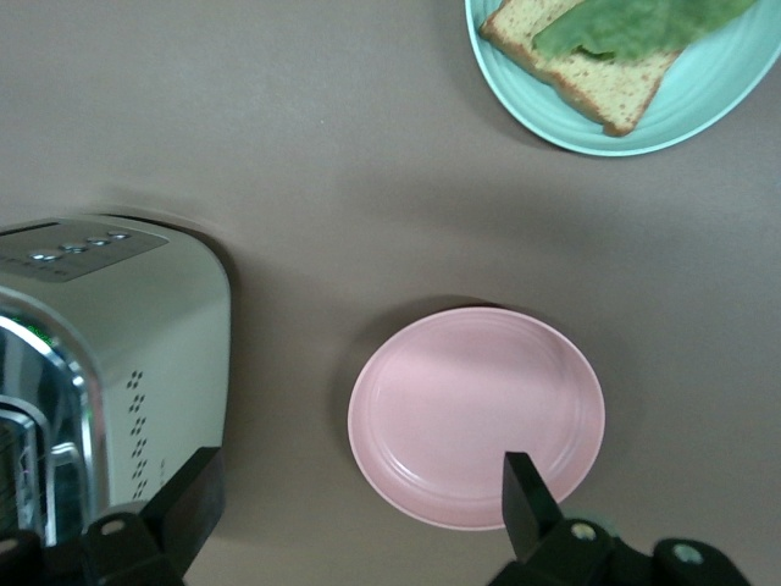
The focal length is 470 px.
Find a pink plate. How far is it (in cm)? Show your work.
Position in the image: (470, 385)
Edges: (361, 468), (588, 366)
Size in pixels = √((588 − 361)² + (468 − 366)²) = 249 px
Real size ≈ 19.5 cm
Distance from the camera = focal length × real size / size in pixels = 470 × 19.5 / 249 = 36.8 cm
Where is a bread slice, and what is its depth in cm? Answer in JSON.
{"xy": [611, 92], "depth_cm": 29.2}
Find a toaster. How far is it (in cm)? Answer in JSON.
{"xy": [115, 304], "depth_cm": 22.9}
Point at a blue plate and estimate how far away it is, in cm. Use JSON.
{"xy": [714, 73], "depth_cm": 30.1}
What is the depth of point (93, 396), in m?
0.20
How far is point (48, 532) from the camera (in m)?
0.22
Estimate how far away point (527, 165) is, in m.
0.33
